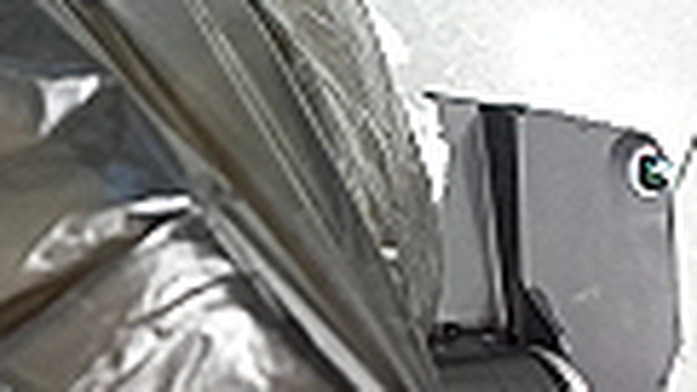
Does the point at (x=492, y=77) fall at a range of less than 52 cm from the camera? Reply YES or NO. NO
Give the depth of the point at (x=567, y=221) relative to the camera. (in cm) 59.8 cm from the camera.
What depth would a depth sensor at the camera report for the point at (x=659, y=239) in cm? Roughly 64.9 cm.
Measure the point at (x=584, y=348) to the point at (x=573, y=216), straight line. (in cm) It's about 14.2 cm.
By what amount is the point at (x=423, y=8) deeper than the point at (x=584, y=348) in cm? I'd say 29.1 cm.
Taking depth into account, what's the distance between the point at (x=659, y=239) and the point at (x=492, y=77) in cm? I'd say 39.9 cm.
